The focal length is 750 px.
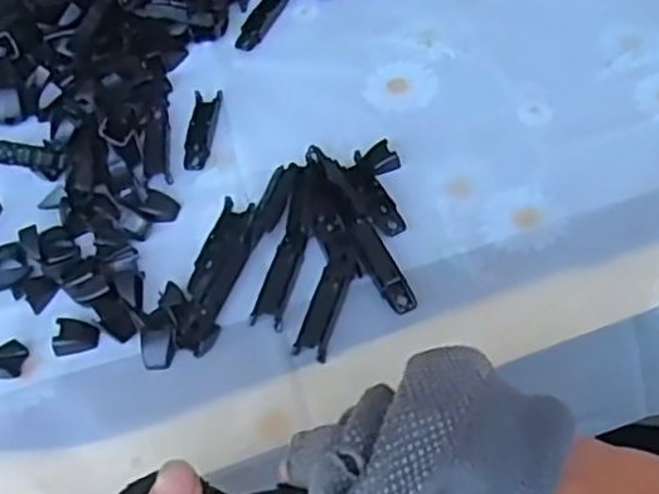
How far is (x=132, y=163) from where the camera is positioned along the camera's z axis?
0.48 meters

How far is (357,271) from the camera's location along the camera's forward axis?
1.376 feet

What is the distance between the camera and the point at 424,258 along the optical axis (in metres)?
0.43

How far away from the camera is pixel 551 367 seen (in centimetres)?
39.8

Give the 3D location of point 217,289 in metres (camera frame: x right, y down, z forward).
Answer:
(-0.062, 0.023, 0.419)

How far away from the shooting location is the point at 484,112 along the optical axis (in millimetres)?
485

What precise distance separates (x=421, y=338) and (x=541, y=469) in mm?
152

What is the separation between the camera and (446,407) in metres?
0.26

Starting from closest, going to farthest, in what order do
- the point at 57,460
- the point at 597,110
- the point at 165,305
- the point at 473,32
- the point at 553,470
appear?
1. the point at 553,470
2. the point at 57,460
3. the point at 165,305
4. the point at 597,110
5. the point at 473,32

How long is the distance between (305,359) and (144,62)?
0.25 metres

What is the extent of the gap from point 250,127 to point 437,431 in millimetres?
297

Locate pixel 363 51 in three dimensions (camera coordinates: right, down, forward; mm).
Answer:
(24, -139, 531)

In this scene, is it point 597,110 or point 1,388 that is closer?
point 1,388

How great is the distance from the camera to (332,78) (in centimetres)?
52.0

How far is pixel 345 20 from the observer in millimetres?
551

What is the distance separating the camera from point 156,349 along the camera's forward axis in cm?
40.7

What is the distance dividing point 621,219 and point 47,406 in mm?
327

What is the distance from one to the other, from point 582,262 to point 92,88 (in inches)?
13.00

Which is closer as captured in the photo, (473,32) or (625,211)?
(625,211)

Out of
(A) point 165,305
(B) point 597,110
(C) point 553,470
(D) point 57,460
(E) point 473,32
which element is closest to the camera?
(C) point 553,470

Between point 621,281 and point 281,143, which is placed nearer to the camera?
point 621,281

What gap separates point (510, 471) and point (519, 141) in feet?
0.88

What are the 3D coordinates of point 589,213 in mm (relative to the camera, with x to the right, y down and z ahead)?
(147, -19, 422)
